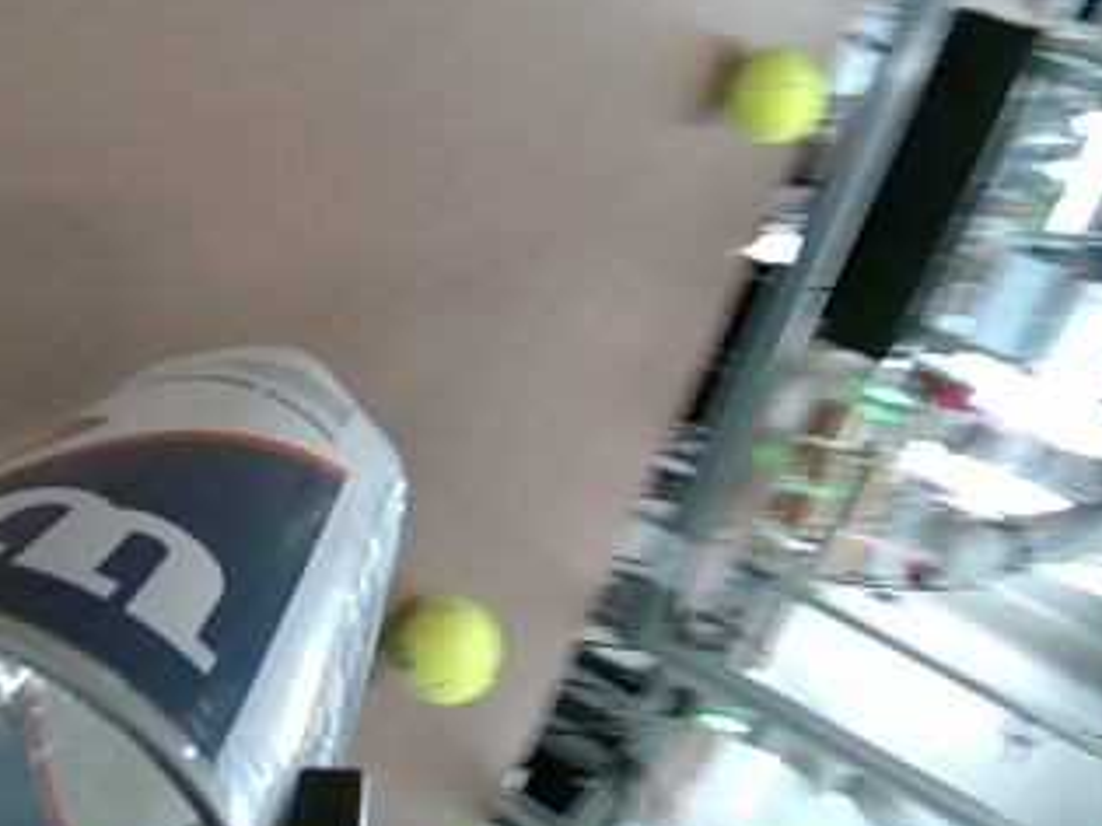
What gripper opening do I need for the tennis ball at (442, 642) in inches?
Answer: 2.8
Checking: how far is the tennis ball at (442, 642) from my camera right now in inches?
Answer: 34.0
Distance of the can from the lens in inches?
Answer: 5.0
